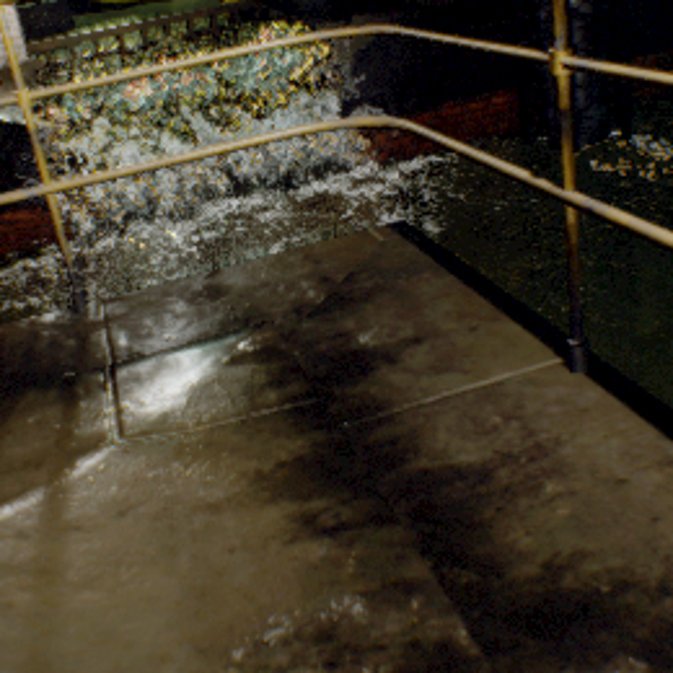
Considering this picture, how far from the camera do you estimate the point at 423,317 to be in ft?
9.80

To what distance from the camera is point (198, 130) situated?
8.28m

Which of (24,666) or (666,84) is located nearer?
(24,666)

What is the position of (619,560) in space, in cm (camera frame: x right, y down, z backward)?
(59, 46, -190)

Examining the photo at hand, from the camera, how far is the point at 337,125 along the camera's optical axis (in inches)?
134

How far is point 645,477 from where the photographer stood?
2.12 m

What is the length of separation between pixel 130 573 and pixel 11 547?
10.6 inches

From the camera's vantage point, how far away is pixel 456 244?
9.52 meters

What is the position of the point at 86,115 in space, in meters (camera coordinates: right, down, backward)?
(-2.50, -2.23, -7.87)

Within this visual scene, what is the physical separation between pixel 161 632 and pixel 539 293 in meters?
8.40

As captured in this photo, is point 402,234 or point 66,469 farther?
point 402,234

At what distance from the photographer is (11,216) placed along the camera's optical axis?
25.5 feet

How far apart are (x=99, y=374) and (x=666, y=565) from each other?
5.64 ft

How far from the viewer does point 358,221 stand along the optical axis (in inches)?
354

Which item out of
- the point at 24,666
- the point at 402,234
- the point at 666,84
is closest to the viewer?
the point at 24,666

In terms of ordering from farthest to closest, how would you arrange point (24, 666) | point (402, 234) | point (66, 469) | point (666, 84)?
point (402, 234), point (66, 469), point (666, 84), point (24, 666)

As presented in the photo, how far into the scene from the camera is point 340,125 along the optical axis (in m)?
3.41

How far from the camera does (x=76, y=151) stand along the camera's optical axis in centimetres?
761

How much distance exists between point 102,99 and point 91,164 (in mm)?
1318

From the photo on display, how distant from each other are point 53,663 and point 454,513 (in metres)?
0.96

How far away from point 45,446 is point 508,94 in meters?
7.76

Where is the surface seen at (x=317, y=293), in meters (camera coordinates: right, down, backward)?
(-0.09, -0.19, -3.28)

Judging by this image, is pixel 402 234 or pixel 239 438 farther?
pixel 402 234
